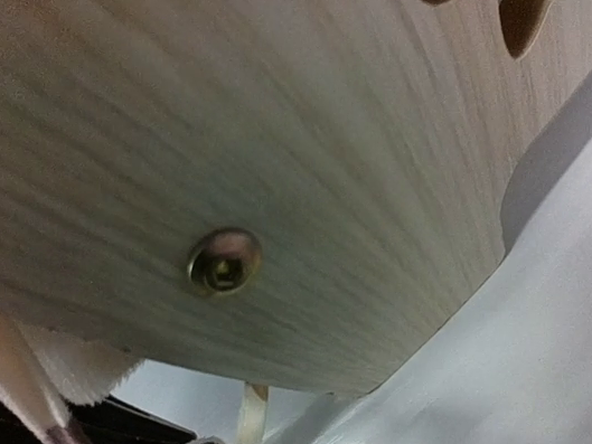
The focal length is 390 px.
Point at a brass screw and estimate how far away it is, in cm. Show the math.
Position in the image: (225, 258)
Opposite edges: (189, 261), (260, 261)
Size in pixels = 260 − 189 = 71 px
Physical size ≈ 1.1 cm
Depth = focal length × physical size / size in pixels = 390 × 1.1 / 71 = 6.0 cm
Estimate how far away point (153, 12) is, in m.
0.03
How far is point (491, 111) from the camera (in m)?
0.07
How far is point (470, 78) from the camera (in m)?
0.06
